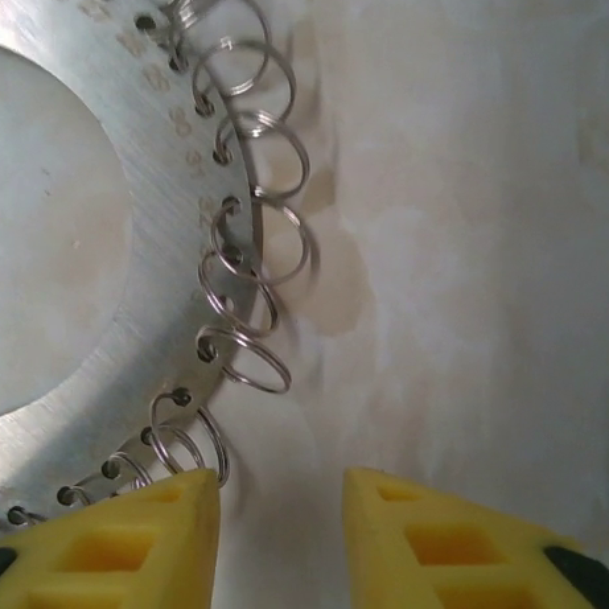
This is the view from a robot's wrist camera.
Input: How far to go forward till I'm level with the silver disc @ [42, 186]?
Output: ~48 mm.
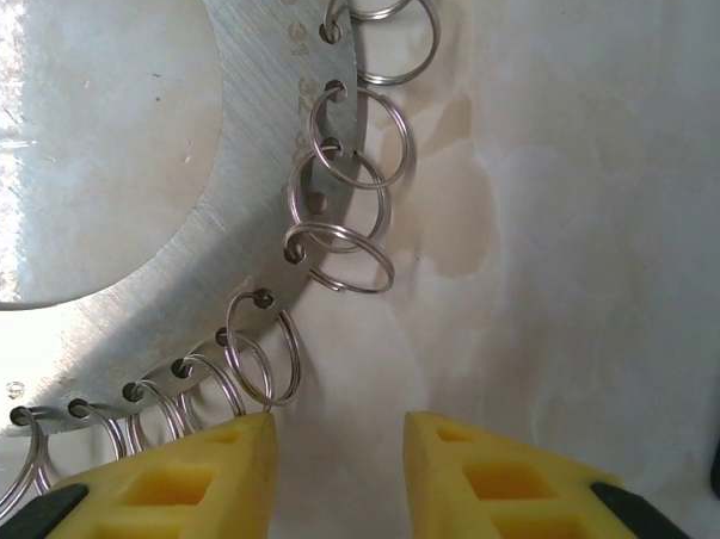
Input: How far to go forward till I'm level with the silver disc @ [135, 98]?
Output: ~30 mm.
